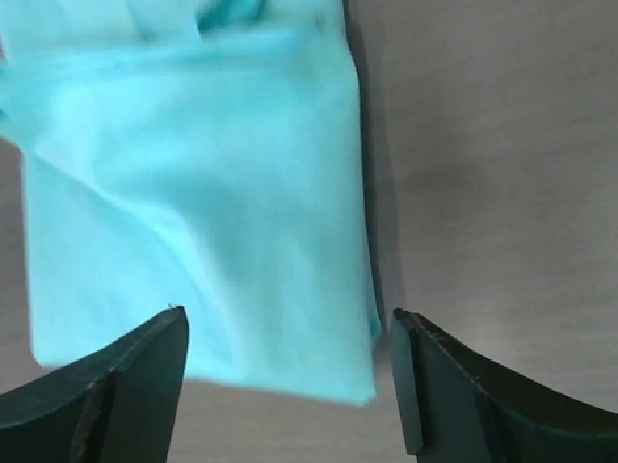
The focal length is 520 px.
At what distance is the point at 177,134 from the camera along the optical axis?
26.1cm

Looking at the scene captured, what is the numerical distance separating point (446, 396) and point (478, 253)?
0.469ft

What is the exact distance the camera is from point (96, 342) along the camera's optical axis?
12.06 inches

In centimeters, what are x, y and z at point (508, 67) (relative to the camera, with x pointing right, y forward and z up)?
(8.3, 21.8, 6.8)

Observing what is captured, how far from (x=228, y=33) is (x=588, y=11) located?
14.7 centimetres

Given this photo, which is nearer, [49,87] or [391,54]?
[391,54]

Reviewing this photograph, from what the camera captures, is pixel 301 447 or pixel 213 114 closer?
pixel 213 114

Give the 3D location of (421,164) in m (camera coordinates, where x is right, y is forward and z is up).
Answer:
(0.051, 0.237, 0.030)

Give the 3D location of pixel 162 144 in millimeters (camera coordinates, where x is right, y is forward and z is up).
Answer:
(-75, 264, 44)

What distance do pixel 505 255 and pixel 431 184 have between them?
0.045 metres

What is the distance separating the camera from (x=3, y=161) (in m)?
0.349

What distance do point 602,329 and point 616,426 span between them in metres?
0.171

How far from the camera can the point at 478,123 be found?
22.5cm

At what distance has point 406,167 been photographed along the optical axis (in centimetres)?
24.0

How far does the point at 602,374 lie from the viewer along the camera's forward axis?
215 millimetres

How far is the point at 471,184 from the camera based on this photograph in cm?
22.9

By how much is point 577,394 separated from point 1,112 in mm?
326

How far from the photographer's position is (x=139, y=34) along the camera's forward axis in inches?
10.76

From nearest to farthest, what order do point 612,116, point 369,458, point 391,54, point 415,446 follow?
point 415,446 < point 612,116 < point 391,54 < point 369,458

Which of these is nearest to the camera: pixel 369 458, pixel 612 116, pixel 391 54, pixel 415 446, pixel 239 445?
pixel 415 446

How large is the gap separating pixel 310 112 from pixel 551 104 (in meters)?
0.104

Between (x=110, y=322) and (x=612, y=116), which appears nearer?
(x=612, y=116)

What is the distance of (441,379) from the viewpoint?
10.1 cm
